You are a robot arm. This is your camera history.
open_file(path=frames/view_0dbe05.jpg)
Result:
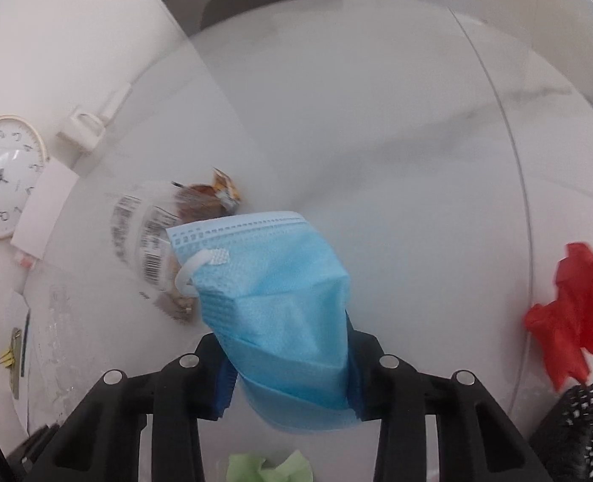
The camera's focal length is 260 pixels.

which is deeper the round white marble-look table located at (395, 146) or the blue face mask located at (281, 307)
Probably the round white marble-look table.
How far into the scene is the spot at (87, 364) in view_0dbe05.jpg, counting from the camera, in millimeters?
It's about 191 mm away.
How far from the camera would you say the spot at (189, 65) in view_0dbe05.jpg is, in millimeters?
413 mm, roughly.
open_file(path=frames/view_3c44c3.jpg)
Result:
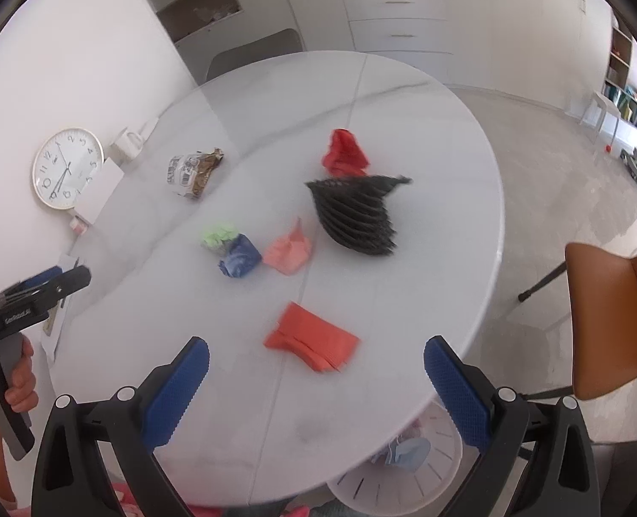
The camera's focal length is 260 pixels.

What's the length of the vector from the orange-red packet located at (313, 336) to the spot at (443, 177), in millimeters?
Roughly 260 mm in a straight line.
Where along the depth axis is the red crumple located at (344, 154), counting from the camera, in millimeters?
Around 320 mm.
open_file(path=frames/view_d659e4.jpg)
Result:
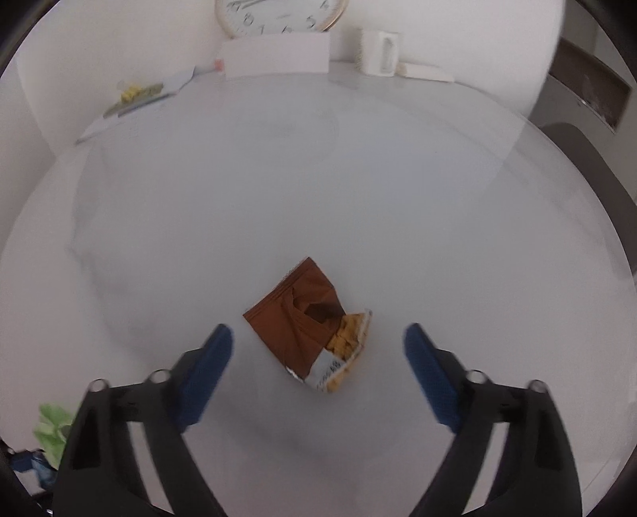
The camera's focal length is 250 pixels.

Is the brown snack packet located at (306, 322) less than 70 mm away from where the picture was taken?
no
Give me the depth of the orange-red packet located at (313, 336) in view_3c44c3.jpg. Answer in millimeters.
237 mm or so.
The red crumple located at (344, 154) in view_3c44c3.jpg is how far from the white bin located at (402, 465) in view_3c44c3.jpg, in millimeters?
Best guess: 586 mm.
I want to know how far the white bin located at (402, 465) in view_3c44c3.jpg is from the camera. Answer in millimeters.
395 mm.
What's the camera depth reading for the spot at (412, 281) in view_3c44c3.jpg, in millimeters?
Close to 257 mm.
